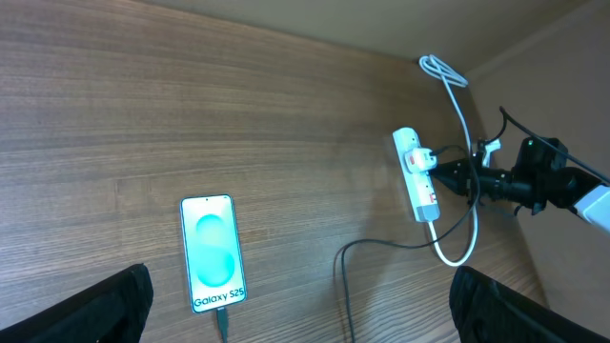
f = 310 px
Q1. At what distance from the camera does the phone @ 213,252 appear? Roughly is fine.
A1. Estimated at 0.41m.

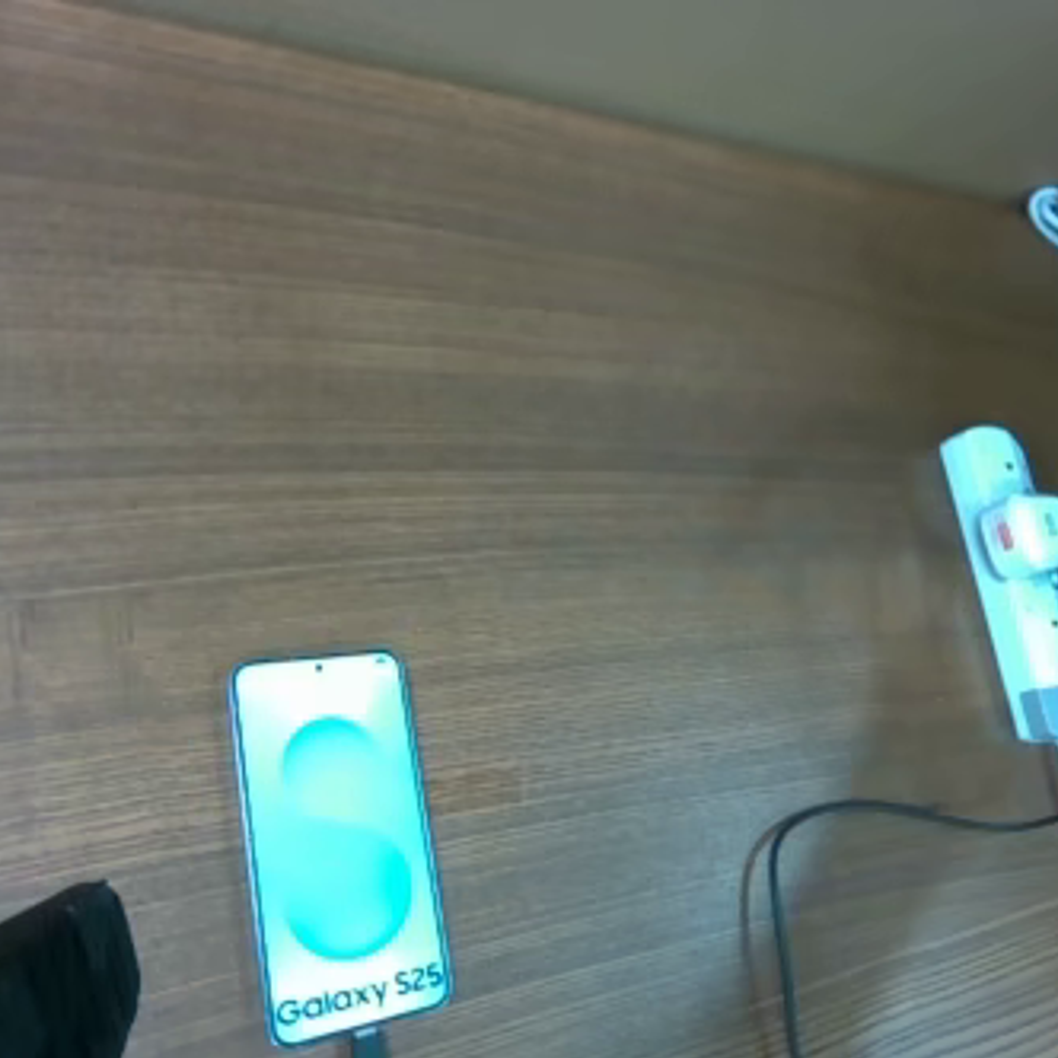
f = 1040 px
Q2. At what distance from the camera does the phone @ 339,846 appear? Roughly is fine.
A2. Estimated at 0.41m.

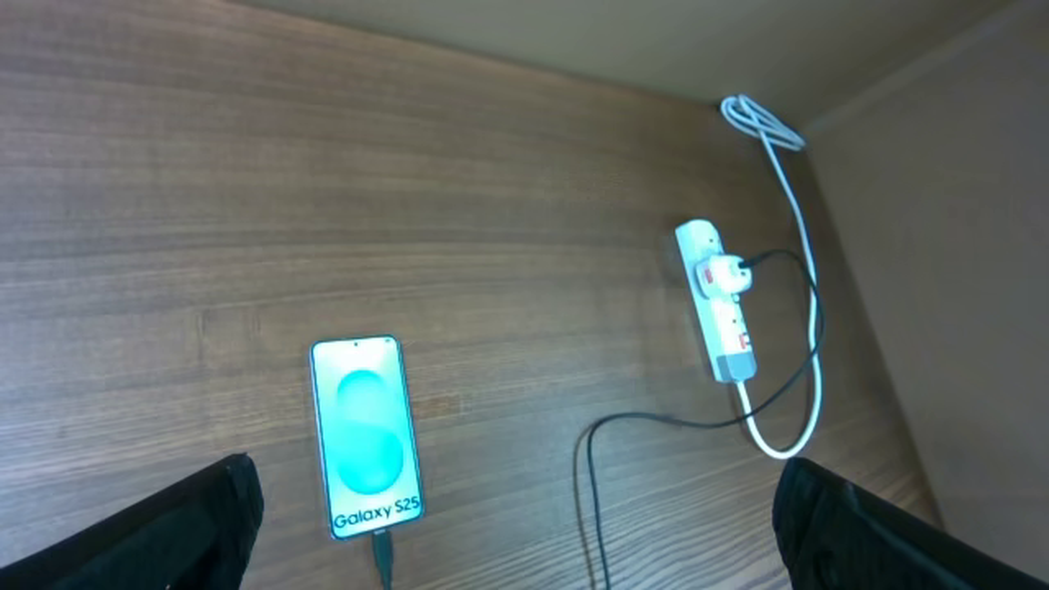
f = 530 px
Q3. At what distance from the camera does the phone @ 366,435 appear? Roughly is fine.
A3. Estimated at 0.41m.

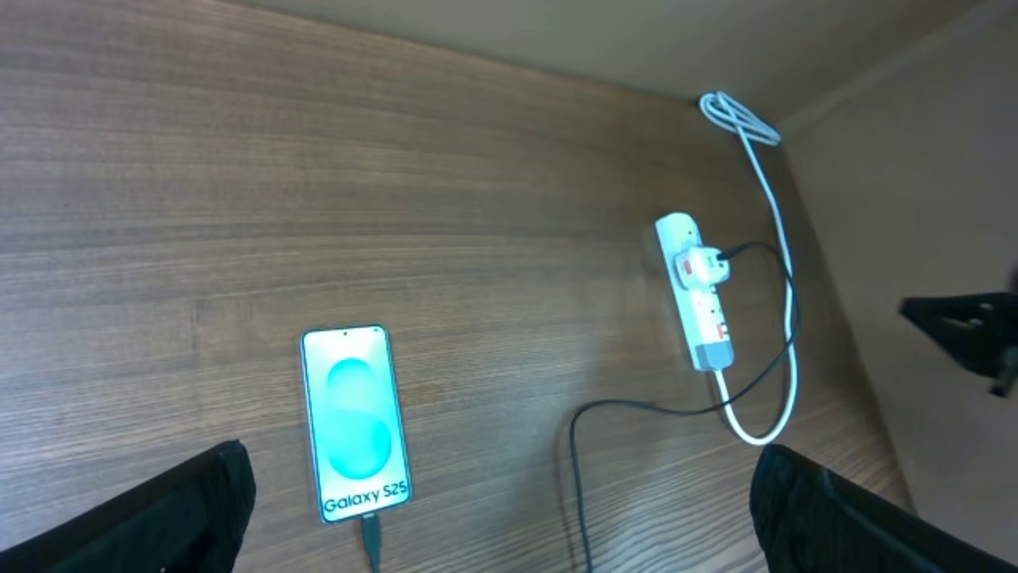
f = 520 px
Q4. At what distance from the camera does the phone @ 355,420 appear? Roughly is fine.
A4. Estimated at 0.41m.

